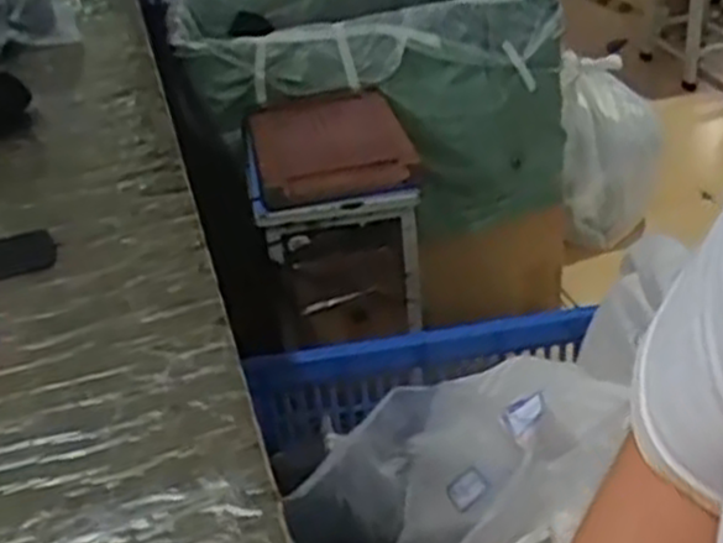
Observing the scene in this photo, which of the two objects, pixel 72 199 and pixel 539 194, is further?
pixel 539 194

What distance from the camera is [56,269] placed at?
76.8cm

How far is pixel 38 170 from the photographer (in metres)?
0.917

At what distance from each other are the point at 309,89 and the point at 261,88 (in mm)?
80

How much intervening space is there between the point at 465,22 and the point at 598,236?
731 millimetres

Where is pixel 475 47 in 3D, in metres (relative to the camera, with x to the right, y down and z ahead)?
(0.198, -0.390, 1.626)

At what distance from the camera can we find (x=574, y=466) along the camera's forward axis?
2.169ft

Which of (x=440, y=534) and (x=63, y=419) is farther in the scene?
(x=440, y=534)

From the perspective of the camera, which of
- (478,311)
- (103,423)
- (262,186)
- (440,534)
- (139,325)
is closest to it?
(103,423)

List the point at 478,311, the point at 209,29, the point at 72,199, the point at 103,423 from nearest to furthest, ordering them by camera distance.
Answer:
the point at 103,423 → the point at 72,199 → the point at 209,29 → the point at 478,311

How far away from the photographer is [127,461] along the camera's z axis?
0.566 m

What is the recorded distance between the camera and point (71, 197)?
885 millimetres

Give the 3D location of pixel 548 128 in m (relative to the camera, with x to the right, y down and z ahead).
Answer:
(0.342, -0.263, 1.707)

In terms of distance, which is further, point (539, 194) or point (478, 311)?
point (478, 311)

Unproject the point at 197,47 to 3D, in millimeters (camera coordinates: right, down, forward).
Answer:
(-263, -358, 1491)

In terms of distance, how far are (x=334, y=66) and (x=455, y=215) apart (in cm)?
36.3

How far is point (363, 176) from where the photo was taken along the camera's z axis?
51.58 inches

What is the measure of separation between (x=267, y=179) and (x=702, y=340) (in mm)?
1004

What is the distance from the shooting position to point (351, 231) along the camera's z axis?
1354mm

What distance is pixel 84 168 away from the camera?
924 mm

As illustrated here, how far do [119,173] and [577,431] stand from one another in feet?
1.638

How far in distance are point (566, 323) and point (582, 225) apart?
4.018ft

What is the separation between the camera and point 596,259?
206.9 cm
